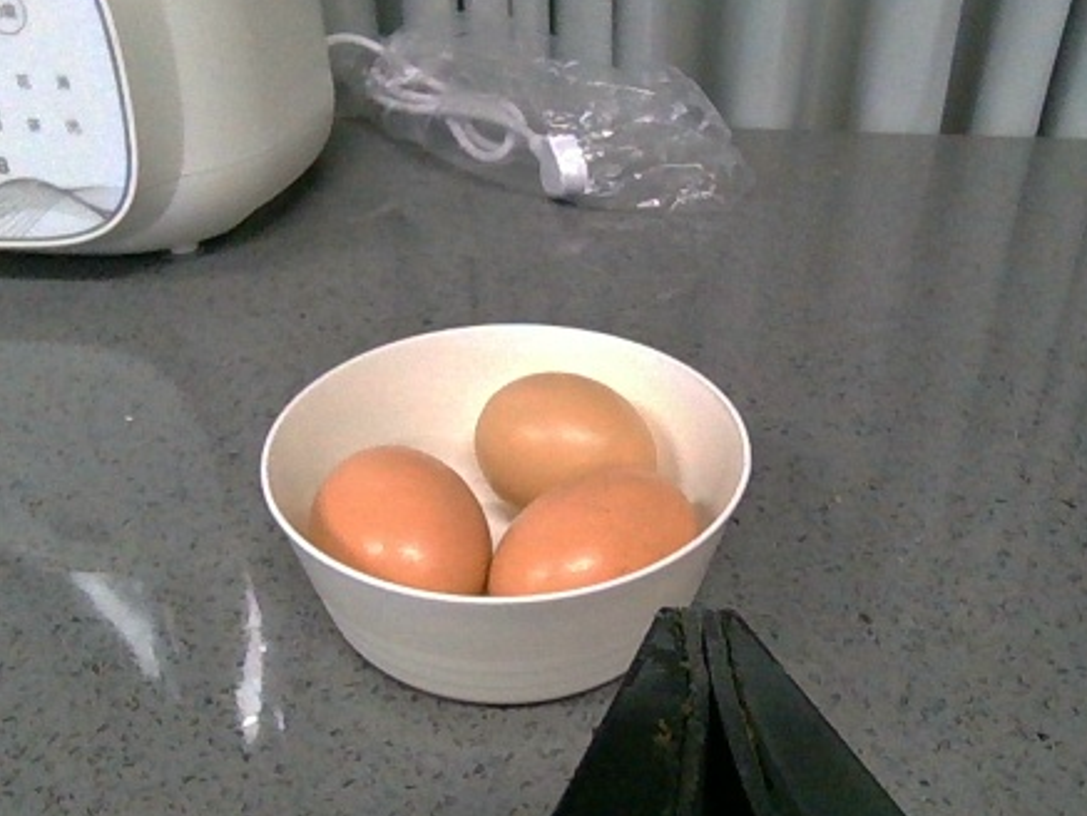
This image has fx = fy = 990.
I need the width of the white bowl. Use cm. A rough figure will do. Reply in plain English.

Close to 11cm.

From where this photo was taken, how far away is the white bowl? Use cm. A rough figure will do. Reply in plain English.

Somewhere near 29cm.

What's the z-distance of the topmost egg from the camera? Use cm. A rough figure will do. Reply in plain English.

Close to 26cm.

